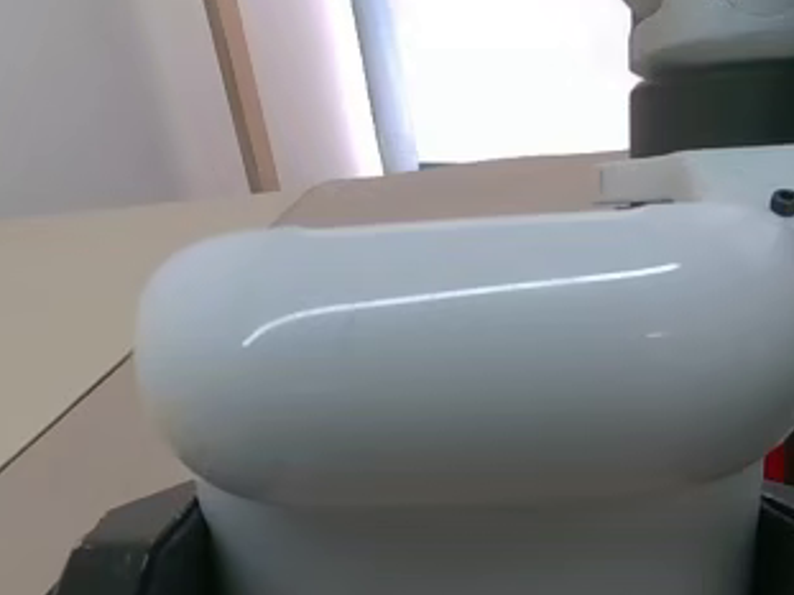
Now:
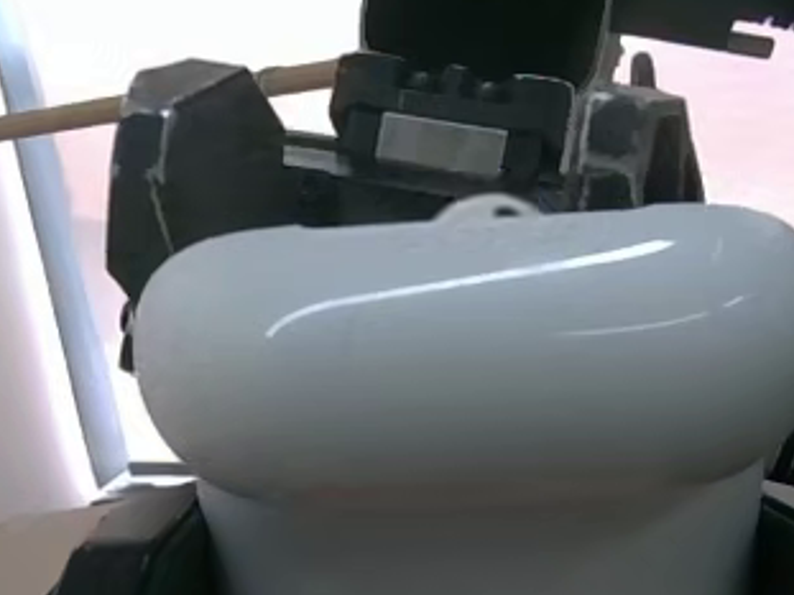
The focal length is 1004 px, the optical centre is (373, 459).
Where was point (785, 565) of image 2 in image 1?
on the gripper
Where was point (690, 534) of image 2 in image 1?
on the gripper
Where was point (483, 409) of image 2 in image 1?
moved
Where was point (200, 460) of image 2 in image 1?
on the gripper
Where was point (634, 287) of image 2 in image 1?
moved
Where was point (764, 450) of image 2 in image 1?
on the gripper
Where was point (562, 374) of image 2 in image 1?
moved
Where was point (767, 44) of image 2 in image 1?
out of view
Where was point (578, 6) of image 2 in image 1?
out of view
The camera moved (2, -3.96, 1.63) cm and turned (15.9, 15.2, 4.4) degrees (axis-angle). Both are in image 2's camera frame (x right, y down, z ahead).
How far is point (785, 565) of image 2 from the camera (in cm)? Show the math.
In image 1: it moves with the camera, so can't triangulate
Depth by eye ≈ 8.6 cm
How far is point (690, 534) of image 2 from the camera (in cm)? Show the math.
In image 1: it moves with the camera, so can't triangulate
Depth by eye ≈ 8.5 cm
